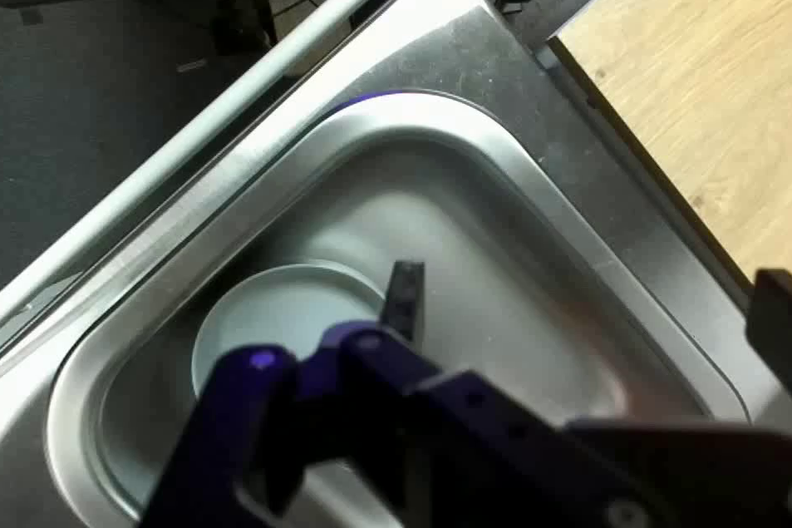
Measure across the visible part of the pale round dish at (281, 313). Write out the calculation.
True span ≈ 15.8 cm
Edges: (194, 345), (371, 282)
Span in pixels = √((371 - 194)² + (345 - 282)²) = 188 px
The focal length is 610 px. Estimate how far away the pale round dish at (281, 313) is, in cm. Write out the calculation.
Depth = focal length · true span / span in pixels = 610 · 15.8 / 188 = 51.3 cm
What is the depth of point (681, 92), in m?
0.495
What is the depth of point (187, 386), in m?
0.530
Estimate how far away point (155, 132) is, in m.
1.191
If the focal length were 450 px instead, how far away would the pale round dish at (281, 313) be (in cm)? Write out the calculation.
Depth = focal length · true span / span in pixels = 450 · 15.8 / 188 = 37.8 cm
